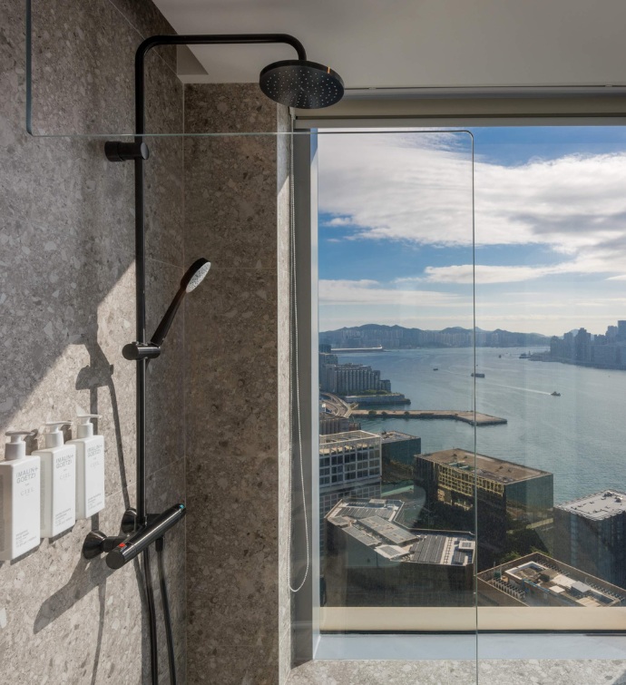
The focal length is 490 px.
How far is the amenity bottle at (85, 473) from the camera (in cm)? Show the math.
Opposite edges: (86, 414), (87, 518)
True span ≈ 18.3 cm
Span in the image = sqrt((87 - 86)^2 + (518 - 414)^2) = 104 px
Distance = focal length * true span / span in the image = 490 * 18.3 / 104 = 86.2 cm
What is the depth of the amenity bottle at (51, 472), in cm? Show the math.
Opposite edges: (51, 422), (61, 534)
True span ≈ 18.5 cm
Span in the image = sqrt((61 - 51)^2 + (534 - 422)^2) = 112 px
Distance = focal length * true span / span in the image = 490 * 18.5 / 112 = 80.9 cm
